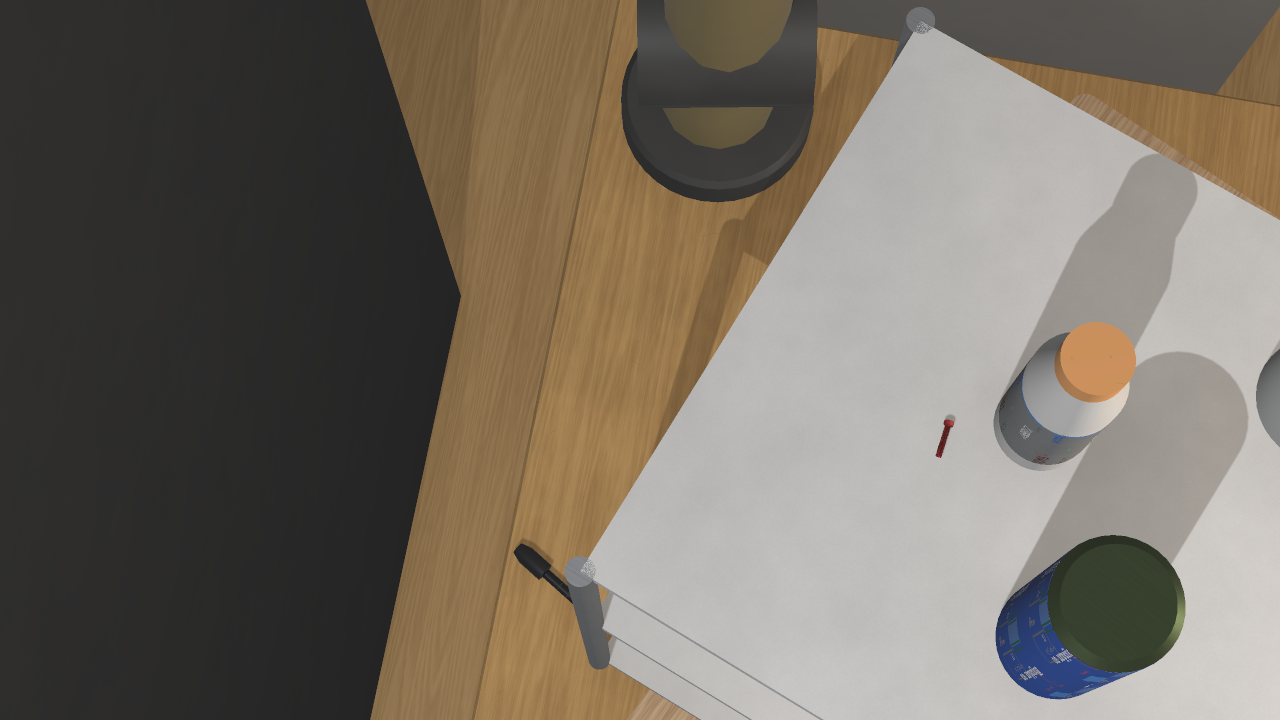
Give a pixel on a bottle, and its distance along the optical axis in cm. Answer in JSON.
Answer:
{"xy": [1065, 396], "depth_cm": 85.4}

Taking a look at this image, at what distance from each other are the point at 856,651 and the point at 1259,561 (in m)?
0.19

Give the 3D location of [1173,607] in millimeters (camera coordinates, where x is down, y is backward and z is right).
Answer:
(95, -808, 204)

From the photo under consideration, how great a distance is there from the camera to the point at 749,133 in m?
1.36

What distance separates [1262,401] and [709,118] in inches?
18.38

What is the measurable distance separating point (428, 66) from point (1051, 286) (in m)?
1.54

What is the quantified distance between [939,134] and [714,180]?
1.250ft

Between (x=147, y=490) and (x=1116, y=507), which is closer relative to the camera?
(x=1116, y=507)

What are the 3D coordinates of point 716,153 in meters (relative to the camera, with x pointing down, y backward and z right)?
(-0.134, -1.369, 0.050)

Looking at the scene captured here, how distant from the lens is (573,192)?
2.39 metres

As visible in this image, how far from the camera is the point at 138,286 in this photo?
1.12m

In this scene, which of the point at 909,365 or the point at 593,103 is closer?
the point at 909,365

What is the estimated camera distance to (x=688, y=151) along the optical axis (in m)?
1.37

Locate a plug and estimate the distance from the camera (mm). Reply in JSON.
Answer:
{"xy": [540, 568], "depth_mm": 1328}

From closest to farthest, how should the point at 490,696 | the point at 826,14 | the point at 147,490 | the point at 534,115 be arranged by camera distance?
the point at 147,490 < the point at 490,696 < the point at 826,14 < the point at 534,115

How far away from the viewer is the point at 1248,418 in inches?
37.88

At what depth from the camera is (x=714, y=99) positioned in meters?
1.25

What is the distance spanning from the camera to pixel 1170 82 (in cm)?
197.9

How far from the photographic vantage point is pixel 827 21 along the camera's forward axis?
1990mm
